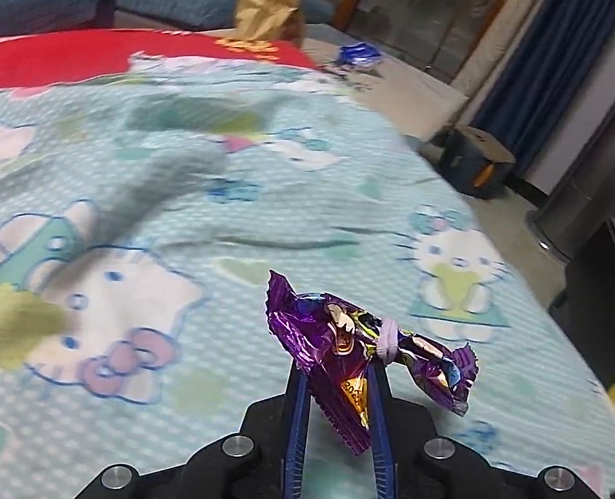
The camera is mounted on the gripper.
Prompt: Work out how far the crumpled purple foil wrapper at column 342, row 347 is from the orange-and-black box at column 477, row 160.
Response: 172 centimeters

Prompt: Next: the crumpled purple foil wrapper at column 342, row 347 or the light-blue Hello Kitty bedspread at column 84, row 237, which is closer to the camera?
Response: the crumpled purple foil wrapper

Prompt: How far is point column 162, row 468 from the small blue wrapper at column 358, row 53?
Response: 122 centimeters

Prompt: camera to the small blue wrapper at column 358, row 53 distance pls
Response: 111 centimeters

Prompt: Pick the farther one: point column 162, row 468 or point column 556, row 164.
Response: point column 556, row 164

